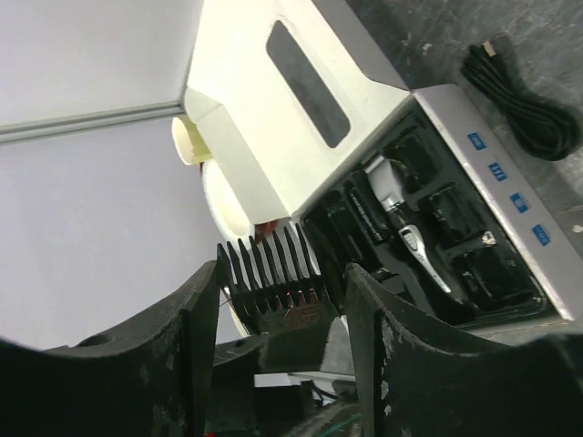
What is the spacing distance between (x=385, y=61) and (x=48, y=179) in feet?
2.55

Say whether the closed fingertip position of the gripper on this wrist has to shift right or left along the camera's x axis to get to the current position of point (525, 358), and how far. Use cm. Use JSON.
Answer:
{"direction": "right", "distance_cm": 2.5}

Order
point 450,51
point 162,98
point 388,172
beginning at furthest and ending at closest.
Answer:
point 162,98 > point 388,172 > point 450,51

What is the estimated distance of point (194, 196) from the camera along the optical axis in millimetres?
898

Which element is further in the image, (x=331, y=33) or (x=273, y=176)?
(x=273, y=176)

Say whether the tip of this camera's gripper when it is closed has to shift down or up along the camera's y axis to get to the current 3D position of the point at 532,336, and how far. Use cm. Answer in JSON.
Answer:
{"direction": "down", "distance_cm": 9.2}

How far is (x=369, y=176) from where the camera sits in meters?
0.39

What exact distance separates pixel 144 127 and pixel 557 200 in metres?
0.88

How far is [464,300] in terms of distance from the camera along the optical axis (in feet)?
1.10

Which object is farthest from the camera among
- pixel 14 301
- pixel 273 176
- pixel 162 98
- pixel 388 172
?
pixel 162 98

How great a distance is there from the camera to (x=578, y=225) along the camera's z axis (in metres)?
0.28

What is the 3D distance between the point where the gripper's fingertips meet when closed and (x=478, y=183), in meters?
0.20

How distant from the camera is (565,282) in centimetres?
25.7

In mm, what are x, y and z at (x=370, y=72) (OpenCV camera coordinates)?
(60, -110, 265)

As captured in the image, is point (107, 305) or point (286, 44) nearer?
point (286, 44)

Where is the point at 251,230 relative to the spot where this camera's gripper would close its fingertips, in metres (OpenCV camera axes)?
(-0.069, 0.001, 0.517)

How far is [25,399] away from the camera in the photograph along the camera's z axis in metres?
0.03

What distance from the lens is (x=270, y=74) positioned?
1.405ft

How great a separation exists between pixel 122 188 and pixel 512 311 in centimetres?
80.6

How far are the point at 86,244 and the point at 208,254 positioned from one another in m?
0.26

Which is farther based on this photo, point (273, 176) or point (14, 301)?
point (14, 301)

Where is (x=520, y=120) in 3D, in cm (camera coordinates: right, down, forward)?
(18.0, -7.7, 27.5)

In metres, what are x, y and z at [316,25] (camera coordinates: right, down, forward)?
(0.026, -0.188, 0.344)

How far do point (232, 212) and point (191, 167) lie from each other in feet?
0.73

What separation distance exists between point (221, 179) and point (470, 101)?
1.725 feet

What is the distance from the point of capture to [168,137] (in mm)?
920

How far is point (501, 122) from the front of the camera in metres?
0.30
